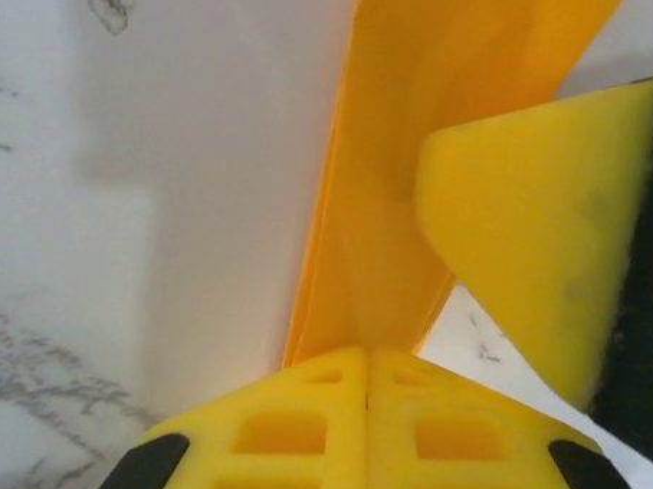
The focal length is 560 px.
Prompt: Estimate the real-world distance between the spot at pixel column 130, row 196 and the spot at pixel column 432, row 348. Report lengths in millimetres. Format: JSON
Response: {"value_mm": 59}

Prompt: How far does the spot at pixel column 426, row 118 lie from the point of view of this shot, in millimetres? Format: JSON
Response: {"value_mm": 91}

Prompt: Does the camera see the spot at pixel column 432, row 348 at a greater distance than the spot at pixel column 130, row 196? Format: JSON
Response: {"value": true}

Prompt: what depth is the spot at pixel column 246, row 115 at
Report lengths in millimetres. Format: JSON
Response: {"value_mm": 79}

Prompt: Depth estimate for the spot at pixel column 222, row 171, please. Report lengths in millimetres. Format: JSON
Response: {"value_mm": 79}

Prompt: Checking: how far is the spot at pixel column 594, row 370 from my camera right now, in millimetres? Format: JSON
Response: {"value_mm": 56}

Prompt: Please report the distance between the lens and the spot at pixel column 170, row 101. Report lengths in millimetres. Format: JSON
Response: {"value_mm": 73}

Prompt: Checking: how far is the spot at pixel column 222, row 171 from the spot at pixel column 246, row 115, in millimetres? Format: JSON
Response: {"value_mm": 9}

